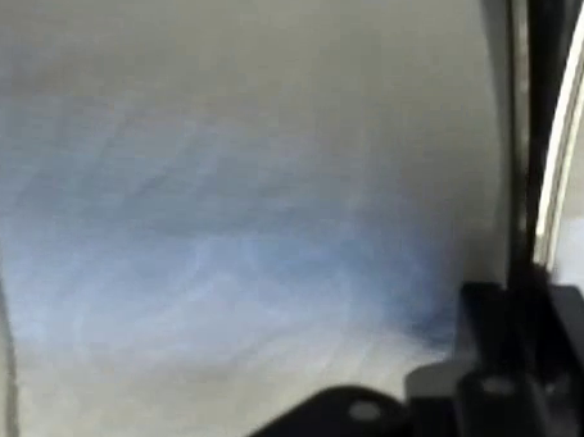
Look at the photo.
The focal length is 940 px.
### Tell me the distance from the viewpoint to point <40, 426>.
From the viewpoint of this photo, point <40, 426> is 0.168 m away.

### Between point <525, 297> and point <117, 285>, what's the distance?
Measured point to point, point <525, 297> and point <117, 285> are 0.069 m apart.

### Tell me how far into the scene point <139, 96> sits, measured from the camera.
From the look of it, point <139, 96> is 0.140 m from the camera.

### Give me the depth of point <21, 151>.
The camera sees point <21, 151> at a depth of 0.141 m.

